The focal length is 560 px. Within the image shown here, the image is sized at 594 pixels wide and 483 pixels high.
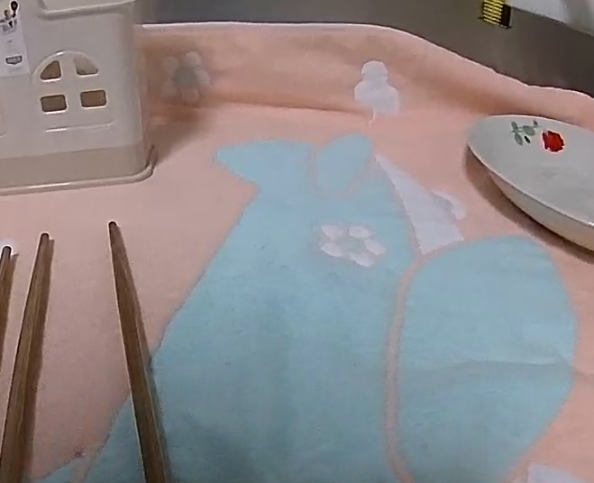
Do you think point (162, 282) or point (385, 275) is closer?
point (162, 282)

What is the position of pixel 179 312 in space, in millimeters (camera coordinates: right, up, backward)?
(-46, -28, -215)

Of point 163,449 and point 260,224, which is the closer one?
point 163,449

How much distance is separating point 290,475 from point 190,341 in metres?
0.069

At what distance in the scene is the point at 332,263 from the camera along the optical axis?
0.257m

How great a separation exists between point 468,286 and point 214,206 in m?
0.135

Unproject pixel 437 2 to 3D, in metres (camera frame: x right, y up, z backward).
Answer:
(0.123, 0.195, -0.411)

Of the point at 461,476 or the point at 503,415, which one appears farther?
the point at 503,415

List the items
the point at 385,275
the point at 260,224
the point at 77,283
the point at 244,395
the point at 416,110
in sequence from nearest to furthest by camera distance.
the point at 244,395, the point at 77,283, the point at 385,275, the point at 260,224, the point at 416,110

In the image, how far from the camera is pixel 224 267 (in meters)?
0.246

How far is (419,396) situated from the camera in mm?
187

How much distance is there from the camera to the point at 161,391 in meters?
0.177

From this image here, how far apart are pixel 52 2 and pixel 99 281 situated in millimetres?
194

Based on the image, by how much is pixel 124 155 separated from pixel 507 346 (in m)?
0.223

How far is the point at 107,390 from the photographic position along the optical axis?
0.175 meters

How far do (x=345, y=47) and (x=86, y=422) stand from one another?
1.124ft

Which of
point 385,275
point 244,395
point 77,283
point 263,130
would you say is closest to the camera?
point 244,395

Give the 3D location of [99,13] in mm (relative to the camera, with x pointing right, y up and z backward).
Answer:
(-91, 124, -263)

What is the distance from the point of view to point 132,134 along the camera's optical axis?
1.002 feet

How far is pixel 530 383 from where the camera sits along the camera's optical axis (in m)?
0.200

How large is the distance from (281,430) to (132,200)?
17.3 cm

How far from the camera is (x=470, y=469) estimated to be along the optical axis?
16.2 cm

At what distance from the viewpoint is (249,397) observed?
7.03 inches
